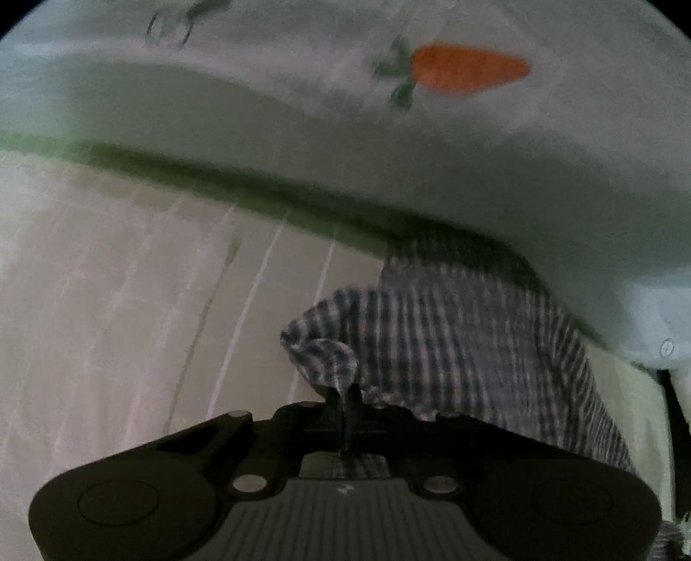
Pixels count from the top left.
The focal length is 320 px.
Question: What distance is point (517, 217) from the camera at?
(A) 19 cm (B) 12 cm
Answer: A

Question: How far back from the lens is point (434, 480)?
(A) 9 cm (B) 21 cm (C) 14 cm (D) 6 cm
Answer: D

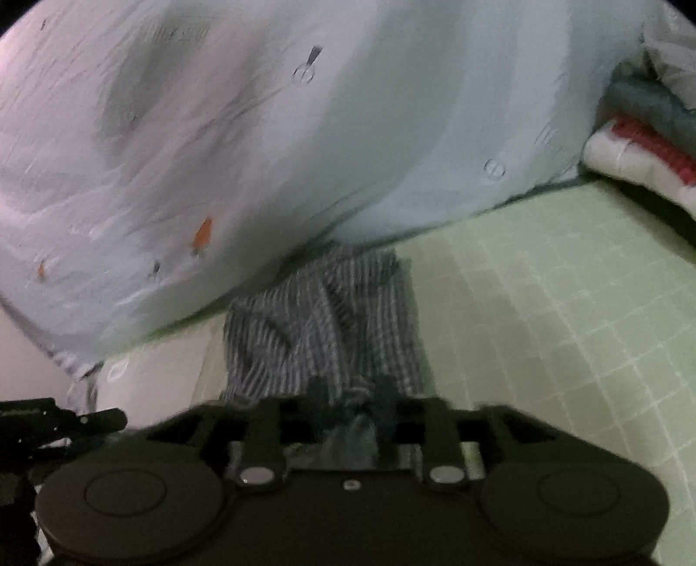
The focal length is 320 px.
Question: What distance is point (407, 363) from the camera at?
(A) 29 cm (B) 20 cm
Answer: A

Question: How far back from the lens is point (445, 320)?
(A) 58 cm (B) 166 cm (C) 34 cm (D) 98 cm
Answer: C

